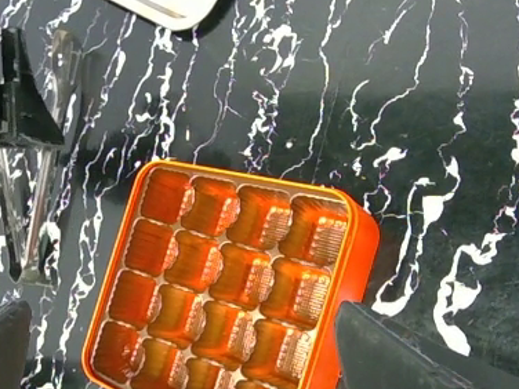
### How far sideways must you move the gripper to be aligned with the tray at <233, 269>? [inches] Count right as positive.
+1.5

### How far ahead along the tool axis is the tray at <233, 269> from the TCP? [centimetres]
16.8

